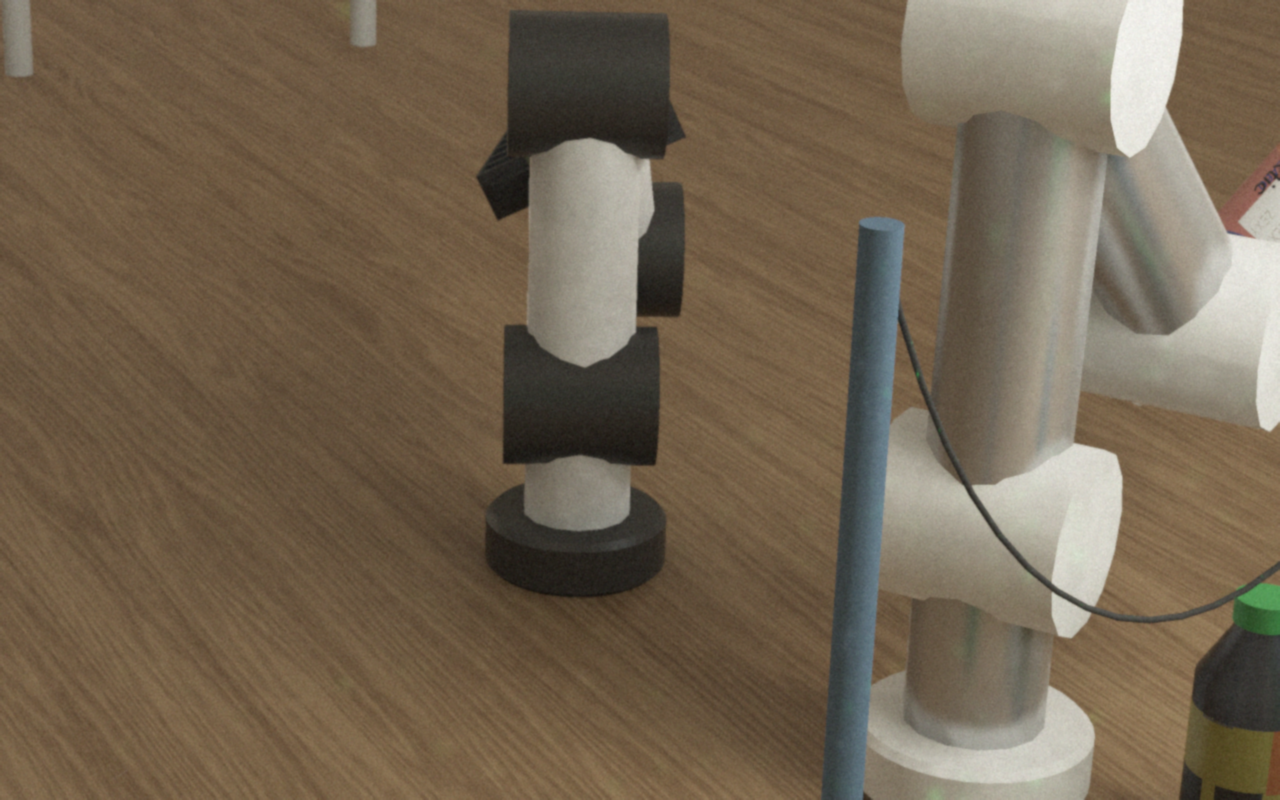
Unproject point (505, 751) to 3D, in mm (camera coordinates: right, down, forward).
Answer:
(-71, 184, 1371)

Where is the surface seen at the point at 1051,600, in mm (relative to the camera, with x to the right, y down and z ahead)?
(198, 96, 1255)

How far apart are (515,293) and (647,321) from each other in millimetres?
119

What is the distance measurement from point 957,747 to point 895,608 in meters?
0.238

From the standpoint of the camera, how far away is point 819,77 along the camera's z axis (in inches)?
109.19

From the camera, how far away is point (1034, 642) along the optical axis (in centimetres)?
130.4

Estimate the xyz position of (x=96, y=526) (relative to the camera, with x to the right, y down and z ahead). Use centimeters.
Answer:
(-33.7, 7.9, 162.2)

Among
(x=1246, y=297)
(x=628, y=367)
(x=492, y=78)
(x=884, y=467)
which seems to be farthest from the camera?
(x=492, y=78)

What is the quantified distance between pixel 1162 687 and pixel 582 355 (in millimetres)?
380

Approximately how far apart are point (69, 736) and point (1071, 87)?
2.023 feet

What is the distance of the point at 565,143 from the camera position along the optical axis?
1.488 meters

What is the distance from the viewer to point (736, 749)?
1381 mm

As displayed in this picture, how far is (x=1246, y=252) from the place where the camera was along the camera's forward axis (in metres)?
1.319

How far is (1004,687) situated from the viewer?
130.5cm

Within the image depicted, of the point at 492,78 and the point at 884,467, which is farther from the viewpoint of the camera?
the point at 492,78

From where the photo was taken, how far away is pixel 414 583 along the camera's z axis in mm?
1560

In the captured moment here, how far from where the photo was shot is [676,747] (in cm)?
138.1

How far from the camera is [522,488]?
63.46 inches

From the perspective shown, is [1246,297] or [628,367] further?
[628,367]

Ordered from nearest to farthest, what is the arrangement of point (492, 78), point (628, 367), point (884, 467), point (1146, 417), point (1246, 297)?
1. point (884, 467)
2. point (1246, 297)
3. point (628, 367)
4. point (1146, 417)
5. point (492, 78)

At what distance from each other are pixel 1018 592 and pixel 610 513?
1.177ft

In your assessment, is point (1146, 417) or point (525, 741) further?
point (1146, 417)

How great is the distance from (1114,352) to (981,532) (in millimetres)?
137
